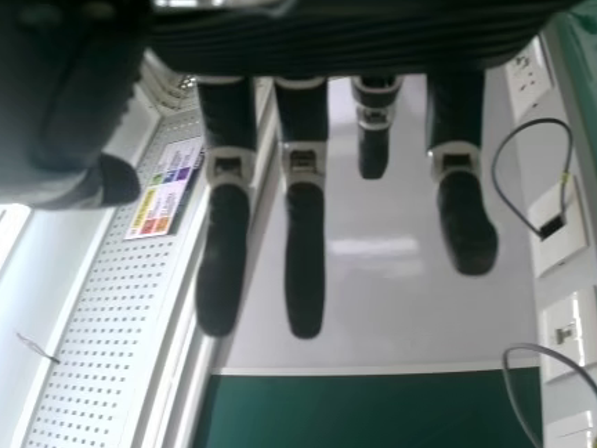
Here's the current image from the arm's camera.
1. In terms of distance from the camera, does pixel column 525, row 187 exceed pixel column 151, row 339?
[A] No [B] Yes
A
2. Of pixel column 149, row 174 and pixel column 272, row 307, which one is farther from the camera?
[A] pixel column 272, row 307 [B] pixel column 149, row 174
B
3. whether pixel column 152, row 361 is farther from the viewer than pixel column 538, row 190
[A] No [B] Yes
B
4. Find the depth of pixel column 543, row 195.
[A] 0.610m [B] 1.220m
A
